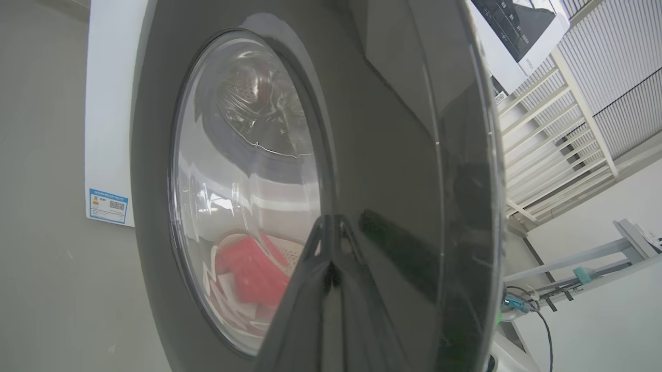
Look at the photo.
**So how far away from us is the spot at pixel (95, 26) in this picture?
A: 0.3 meters B: 0.5 meters C: 0.8 meters**
A

**What's the length of the vector from the spot at pixel (550, 233) to the spot at pixel (95, 26)?
A: 5.6 meters B: 2.8 meters**
B

**Guess how far the spot at pixel (550, 233) is from the lens.
A: 6.5 meters B: 1.2 meters C: 3.6 meters D: 2.0 meters**
D

**How do the spot at pixel (129, 329) and the spot at pixel (572, 161) compare, which is closer to the camera?
A: the spot at pixel (572, 161) B: the spot at pixel (129, 329)**
B

**Would you say the spot at pixel (606, 75) is behind the spot at pixel (542, 126), depth-wise, from the camera's view?
A: No B: Yes**
A

**For this image, determine the depth of the spot at pixel (536, 50).
A: 0.4 meters B: 2.0 meters C: 0.9 meters**
A

